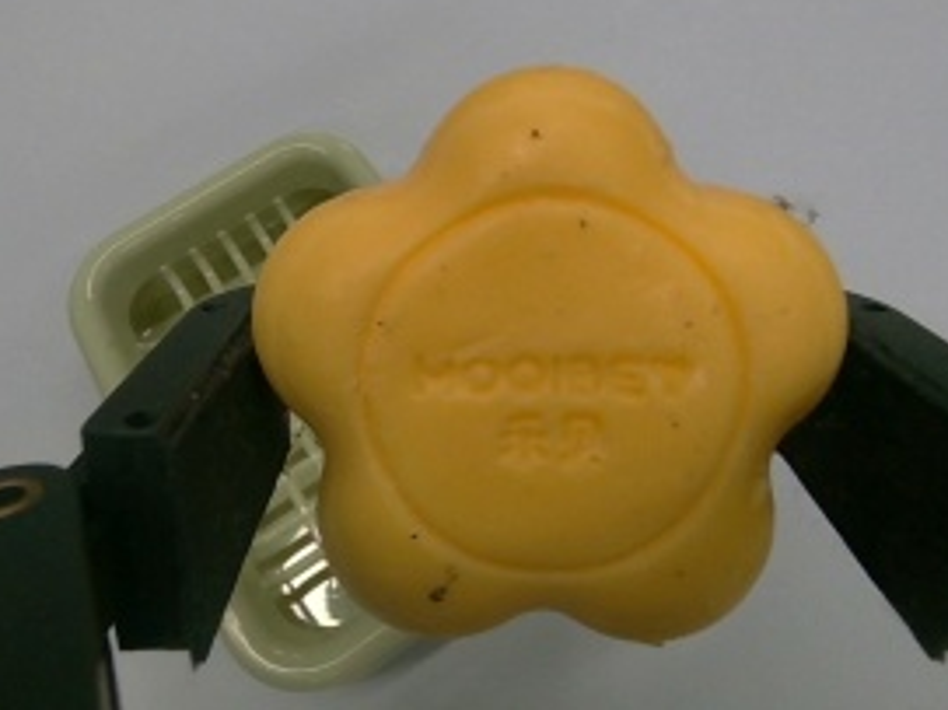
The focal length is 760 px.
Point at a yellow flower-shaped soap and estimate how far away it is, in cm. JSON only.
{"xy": [550, 320], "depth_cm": 6.9}
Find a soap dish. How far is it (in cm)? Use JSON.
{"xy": [190, 250], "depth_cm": 20.2}
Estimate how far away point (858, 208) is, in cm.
21.9
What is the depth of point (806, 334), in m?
0.071
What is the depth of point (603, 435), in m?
0.070
